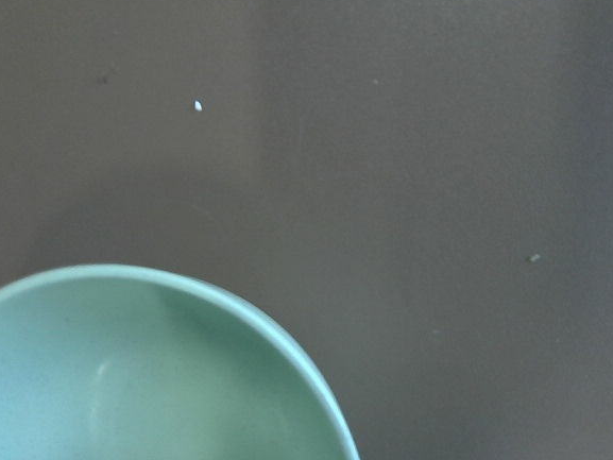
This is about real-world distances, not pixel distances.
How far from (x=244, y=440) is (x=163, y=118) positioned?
120mm

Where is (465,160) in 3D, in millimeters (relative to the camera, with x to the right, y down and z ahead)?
(53, -23, 163)

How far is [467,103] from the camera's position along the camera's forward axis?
162 millimetres

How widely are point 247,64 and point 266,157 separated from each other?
3.3 centimetres

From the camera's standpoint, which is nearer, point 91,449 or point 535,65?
point 535,65

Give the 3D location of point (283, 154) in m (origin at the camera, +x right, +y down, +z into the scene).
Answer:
(-0.008, -0.026, 0.173)

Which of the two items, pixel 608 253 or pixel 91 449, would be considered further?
pixel 91 449

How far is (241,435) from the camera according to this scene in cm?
17.8

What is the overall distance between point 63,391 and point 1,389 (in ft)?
0.062

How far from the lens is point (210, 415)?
0.179m

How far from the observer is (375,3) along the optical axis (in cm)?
16.4

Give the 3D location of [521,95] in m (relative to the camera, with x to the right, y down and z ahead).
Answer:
(0.070, -0.044, 0.159)

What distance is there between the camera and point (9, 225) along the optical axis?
193 millimetres

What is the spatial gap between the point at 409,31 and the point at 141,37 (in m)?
0.094

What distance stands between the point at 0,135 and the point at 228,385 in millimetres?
129

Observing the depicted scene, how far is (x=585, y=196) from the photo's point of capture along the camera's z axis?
15.7cm

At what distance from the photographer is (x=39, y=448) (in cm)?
17.4

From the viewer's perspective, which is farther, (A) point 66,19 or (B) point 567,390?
(A) point 66,19

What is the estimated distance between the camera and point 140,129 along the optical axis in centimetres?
18.1

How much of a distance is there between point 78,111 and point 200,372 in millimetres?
106

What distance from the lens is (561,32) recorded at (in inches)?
6.11
